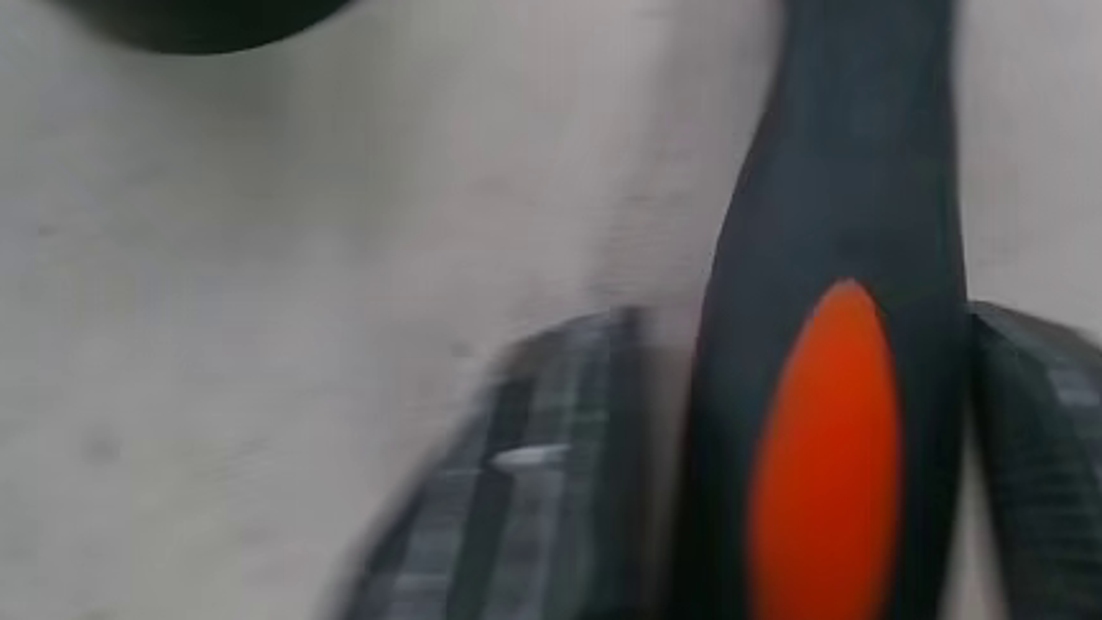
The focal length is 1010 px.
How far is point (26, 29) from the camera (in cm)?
11.2
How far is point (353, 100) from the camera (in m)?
0.112
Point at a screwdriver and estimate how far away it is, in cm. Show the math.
Position in the image: (832, 391)
Endpoints: (724, 221), (962, 254)
Span in the image = sqrt((962 - 724)**2 + (254 - 221)**2) = 240 px
Actual span ~ 2.2 cm
Depth = focal length * actual span / span in the image = 1010 * 2.2 / 240 = 9.3 cm
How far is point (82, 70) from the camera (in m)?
0.112
